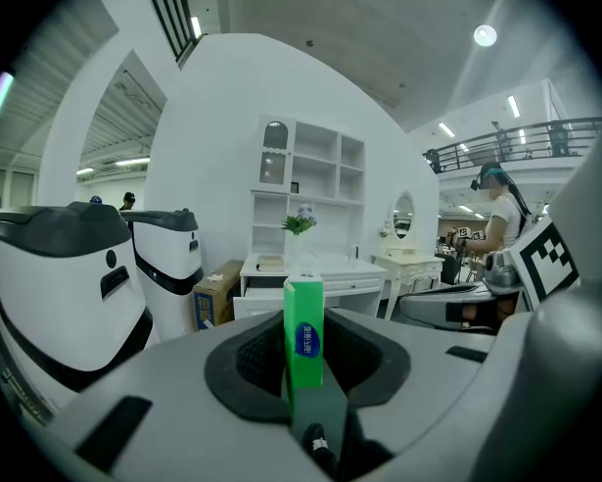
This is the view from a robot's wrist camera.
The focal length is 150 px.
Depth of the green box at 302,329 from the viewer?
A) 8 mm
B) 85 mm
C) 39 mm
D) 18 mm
B
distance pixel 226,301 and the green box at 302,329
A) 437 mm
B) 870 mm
B
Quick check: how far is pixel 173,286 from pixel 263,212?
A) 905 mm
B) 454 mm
A
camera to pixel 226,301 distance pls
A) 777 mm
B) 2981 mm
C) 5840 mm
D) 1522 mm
A
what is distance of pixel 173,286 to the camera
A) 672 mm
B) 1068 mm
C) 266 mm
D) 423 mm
A
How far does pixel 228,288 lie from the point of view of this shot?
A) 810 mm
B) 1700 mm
A
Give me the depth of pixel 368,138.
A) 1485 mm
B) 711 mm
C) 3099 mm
A
